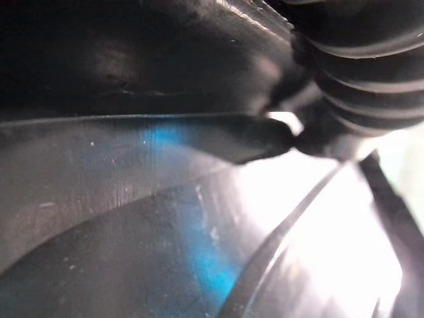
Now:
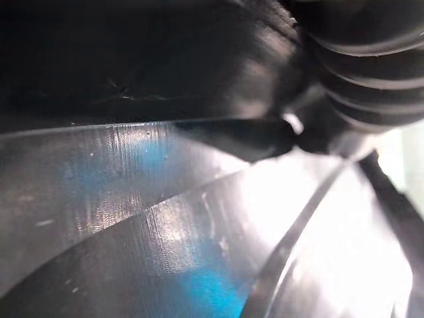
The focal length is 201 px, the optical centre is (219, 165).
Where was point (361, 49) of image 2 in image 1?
on the gripper
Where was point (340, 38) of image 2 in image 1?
on the gripper
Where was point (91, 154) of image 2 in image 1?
moved
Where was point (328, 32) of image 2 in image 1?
on the gripper
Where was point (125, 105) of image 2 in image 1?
on the gripper
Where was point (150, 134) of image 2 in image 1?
moved
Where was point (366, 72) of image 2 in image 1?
on the gripper
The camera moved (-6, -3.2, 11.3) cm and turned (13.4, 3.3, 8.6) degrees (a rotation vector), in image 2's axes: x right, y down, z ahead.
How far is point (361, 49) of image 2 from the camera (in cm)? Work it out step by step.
In image 1: it moves with the camera, so can't triangulate
Depth ≈ 6.2 cm
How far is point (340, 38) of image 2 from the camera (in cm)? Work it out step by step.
In image 1: it moves with the camera, so can't triangulate
Depth ≈ 6.1 cm
